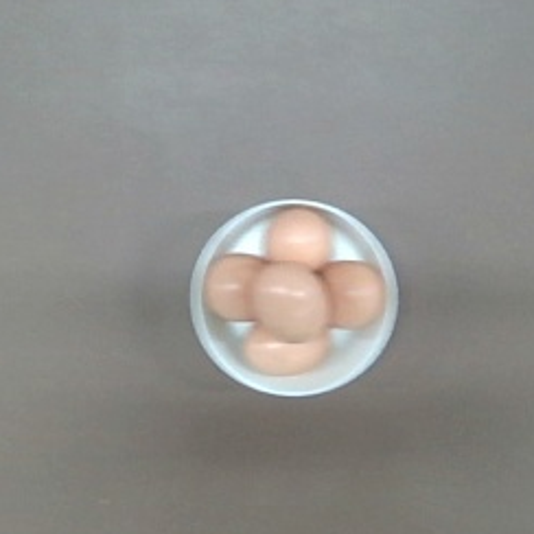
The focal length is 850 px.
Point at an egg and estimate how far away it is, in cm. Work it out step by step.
Pixel: (298, 237)
Edge pixels: (268, 238), (331, 238)
Size in pixels = 331 − 268 = 63 px
Physical size ≈ 3.7 cm
Depth = focal length × physical size ÷ size in pixels = 850 × 3.7 ÷ 63 = 49.9 cm
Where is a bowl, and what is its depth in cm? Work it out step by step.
Pixel: (357, 349)
Edge pixels: (191, 298), (397, 298)
Size in pixels = 397 − 191 = 206 px
Physical size ≈ 12.4 cm
Depth = focal length × physical size ÷ size in pixels = 850 × 12.4 ÷ 206 = 51.2 cm
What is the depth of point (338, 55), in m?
0.532
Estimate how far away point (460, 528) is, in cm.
57.3
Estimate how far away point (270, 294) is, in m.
0.499
